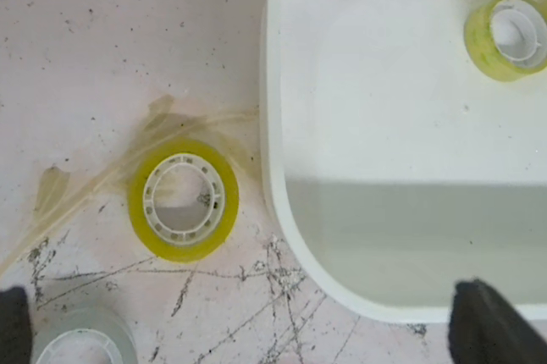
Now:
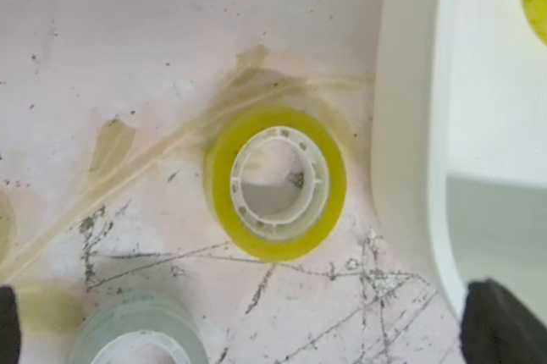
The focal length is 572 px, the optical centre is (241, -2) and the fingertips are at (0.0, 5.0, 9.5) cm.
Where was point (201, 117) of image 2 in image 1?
[123, 157]
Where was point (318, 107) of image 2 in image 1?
[218, 138]
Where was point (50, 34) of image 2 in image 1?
out of view
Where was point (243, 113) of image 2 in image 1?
[156, 150]
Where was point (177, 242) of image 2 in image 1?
[109, 261]
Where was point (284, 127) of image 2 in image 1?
[186, 154]
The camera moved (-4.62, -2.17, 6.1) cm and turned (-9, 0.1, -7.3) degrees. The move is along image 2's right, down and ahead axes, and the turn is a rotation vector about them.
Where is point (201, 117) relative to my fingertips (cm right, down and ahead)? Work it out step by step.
Match in image 1: (123, 157)
Lens distortion: small
With the camera's turn undone = (123, 157) rotated by (9, -0.1, 7.3) degrees = (112, 48)
Parallax in x = 112 - 201 = -89 px
Pixels from centre = 112 - 241 = -129 px
Depth = (focal length * move right - pixels from centre * move ahead) / parallax = (572 * (-4.62) - (-129) * 6.1) / (-89) = (-2642.64 - (-786.9)) / (-89) = -1855.74 / (-89) = 20.9 cm
Right of the camera ≈ -1.4 cm
Down from the camera ≈ 4.0 cm
Offset = (right, down, depth) - fingertips = (-1.4, 4.0, 20.9) - (0.0, 5.0, 9.5) = (-1.4, -1.0, 11.4) cm
Between the fingers? no
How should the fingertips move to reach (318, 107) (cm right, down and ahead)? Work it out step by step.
Match in image 1: (218, 138)
Lens distortion: small
With the camera's turn undone = (218, 138) rotated by (9, -0.1, 7.3) degrees = (206, 42)
Parallax in x = 206 - 318 = -112 px
Pixels from centre = 206 - 241 = -35 px
Depth = (focal length * move right - pixels from centre * move ahead) / parallax = (572 * (-4.62) - (-35) * 6.1) / (-112) = (-2642.64 - (-213.5)) / (-112) = -2429.14 / (-112) = 21.7 cm
Right of the camera ≈ 2.9 cm
Down from the camera ≈ 3.9 cm
Offset = (right, down, depth) - fingertips = (2.9, 3.9, 21.7) - (0.0, 5.0, 9.5) = (2.9, -1.1, 12.2) cm
Between the fingers? no
